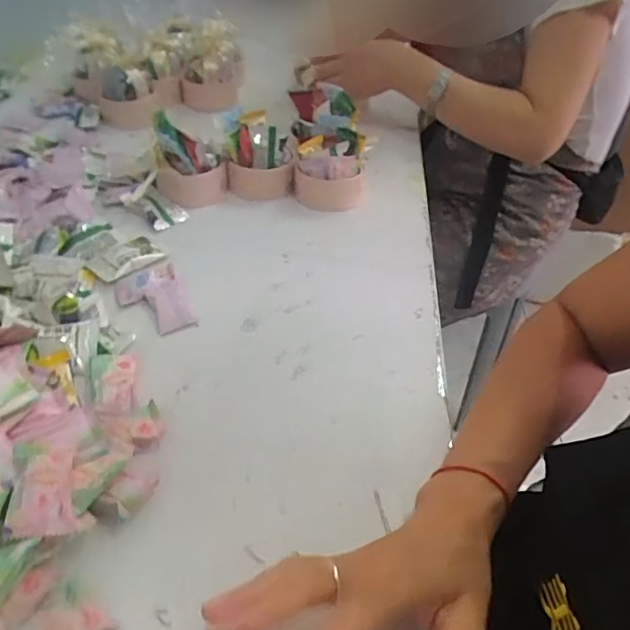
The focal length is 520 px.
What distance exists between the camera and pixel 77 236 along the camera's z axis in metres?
0.525

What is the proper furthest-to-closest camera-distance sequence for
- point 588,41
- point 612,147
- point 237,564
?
point 612,147 → point 588,41 → point 237,564

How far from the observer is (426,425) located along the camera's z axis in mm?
406

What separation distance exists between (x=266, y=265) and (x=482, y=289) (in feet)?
1.842

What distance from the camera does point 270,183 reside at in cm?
61.7

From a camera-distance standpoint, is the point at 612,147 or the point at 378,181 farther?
the point at 612,147

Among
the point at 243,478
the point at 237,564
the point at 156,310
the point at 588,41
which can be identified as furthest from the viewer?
the point at 588,41

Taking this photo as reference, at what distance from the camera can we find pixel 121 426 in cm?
37.5

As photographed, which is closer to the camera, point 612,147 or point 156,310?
point 156,310

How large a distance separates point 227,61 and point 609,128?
0.629 metres

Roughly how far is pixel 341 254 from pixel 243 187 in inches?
6.12

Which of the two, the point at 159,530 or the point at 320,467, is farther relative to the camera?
the point at 320,467

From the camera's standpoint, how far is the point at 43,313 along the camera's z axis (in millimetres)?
435

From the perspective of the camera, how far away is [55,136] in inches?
28.88

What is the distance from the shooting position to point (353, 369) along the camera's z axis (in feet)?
1.458

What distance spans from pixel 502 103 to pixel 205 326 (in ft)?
1.598

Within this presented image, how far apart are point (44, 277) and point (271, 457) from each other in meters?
0.251

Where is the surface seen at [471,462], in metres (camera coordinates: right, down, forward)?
(0.099, 0.094, 0.329)

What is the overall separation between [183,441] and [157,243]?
249 millimetres

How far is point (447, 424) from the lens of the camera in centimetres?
40.4

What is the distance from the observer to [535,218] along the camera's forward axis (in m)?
0.869

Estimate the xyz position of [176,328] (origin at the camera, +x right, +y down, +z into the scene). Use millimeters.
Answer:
(-125, 13, 470)

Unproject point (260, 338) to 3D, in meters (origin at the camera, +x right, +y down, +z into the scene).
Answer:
(-0.050, 0.021, 0.472)
